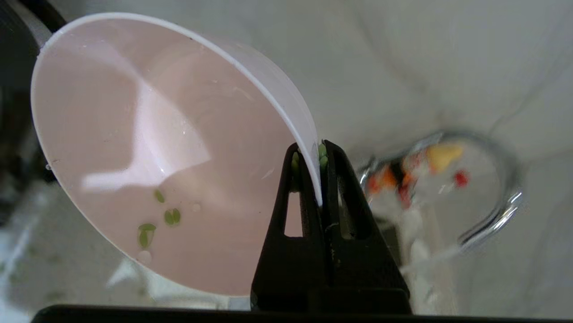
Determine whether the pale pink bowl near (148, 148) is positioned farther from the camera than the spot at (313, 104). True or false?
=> False.
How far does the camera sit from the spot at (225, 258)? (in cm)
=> 18
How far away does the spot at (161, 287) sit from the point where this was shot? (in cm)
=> 38
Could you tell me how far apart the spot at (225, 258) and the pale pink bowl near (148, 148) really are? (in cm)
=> 9
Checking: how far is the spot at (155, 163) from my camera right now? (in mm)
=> 190
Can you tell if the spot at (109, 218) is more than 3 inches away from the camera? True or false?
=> True.
